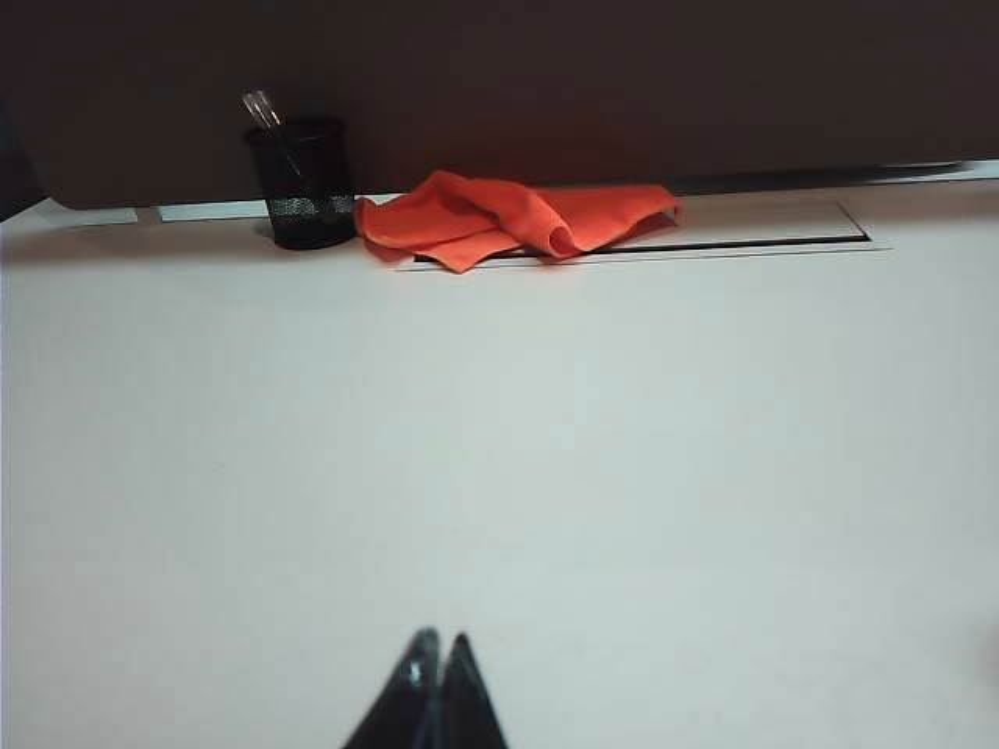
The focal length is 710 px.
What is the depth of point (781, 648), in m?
0.261
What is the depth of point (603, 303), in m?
0.513
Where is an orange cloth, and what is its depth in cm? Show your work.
Pixel: (508, 216)
Edges: (354, 215), (641, 234)
Apparent span = √((641 − 354)² + (234 − 215)²) = 288 px
Physical span ≈ 26.4 cm
Distance from the camera = focal length × physical span ÷ apparent span = 710 × 26.4 ÷ 288 = 65.1 cm
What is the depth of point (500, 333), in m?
0.486
